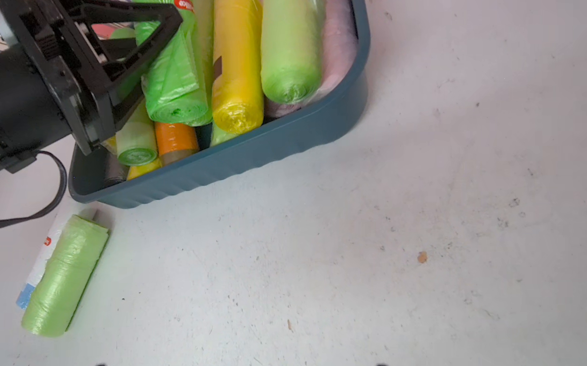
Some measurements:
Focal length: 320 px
1. How far does the crowded teal storage box at pixel (233, 164) sit from the surface at (56, 96)? Answer in a sentence.
As the crow flies, the surface at (56, 96) to the crowded teal storage box at pixel (233, 164) is 156 mm.
2. How far does the surface at (447, 354) sit from the surface at (554, 87)? Answer in a sentence.
As the crow flies, the surface at (554, 87) to the surface at (447, 354) is 185 mm.
3. How far does the surface at (465, 251) sit from the surface at (451, 12)? Answer in a sentence.
As the crow flies, the surface at (451, 12) to the surface at (465, 251) is 198 mm.
4. How far does the surface at (375, 274) sit from the surface at (337, 334)? Answer in a sentence.
As the crow flies, the surface at (337, 334) to the surface at (375, 274) is 51 mm.
5. Is the crowded teal storage box at pixel (233, 164) farther from the camera than the surface at (375, 274)?
yes
